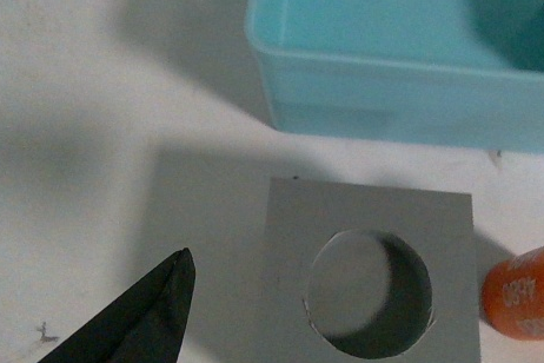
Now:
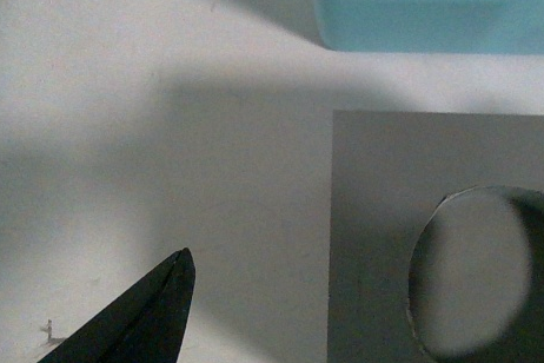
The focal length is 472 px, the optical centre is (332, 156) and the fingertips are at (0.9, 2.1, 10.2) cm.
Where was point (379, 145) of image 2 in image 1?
[296, 201]
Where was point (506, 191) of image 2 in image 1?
[374, 233]
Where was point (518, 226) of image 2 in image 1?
[383, 256]
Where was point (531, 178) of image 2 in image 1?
[390, 226]
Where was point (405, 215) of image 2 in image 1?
[309, 244]
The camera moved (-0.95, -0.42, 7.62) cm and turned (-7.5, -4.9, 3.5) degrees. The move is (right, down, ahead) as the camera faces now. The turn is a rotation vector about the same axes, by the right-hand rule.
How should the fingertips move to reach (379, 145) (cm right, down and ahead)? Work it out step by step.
Same point in image 1: (296, 201)
Lens distortion: small
With the camera's turn undone = (296, 201) rotated by (7.5, 4.9, -3.5) degrees = (337, 140)
Shift in x = 337 - 379 = -42 px
Pixels from centre = 337 - 332 = 5 px
Depth = (focal length * move right - pixels from centre * move ahead) / shift = (472 * (-0.95) - 5 * 7.62) / (-42) = (-448.4 - 38.1) / (-42) = -486.5 / (-42) = 11.6 cm
Right of the camera = (x - centre x) * depth / focal length = (379 - 332) * 11.6 / 472 = 1.2 cm
Down from the camera = (y - centre y) * depth / focal length = (145 - 156) * 11.6 / 472 = -0.3 cm
From the fingertips = (right, down, depth) - fingertips = (1.2, -0.3, 11.6) - (0.9, 2.1, 10.2) = (0.3, -2.4, 1.4) cm
Would the fingertips close on that exact spot? no
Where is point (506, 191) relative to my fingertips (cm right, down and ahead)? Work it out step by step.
Same point in image 1: (374, 233)
Lens distortion: small
With the camera's turn undone = (374, 233) rotated by (7.5, 4.9, -3.5) degrees = (417, 167)
Shift in x = 417 - 506 = -89 px
Pixels from centre = 417 - 332 = 85 px
Depth = (focal length * move right - pixels from centre * move ahead) / shift = (472 * (-0.95) - 85 * 7.62) / (-89) = (-448.4 - 647.7) / (-89) = -1096.1 / (-89) = 12.3 cm
Right of the camera = (x - centre x) * depth / focal length = (506 - 332) * 12.3 / 472 = 4.5 cm
Down from the camera = (y - centre y) * depth / focal length = (191 - 156) * 12.3 / 472 = 0.9 cm
From the fingertips = (right, down, depth) - fingertips = (4.5, 0.9, 12.3) - (0.9, 2.1, 10.2) = (3.6, -1.2, 2.1) cm
Would the fingertips close on that exact spot? no
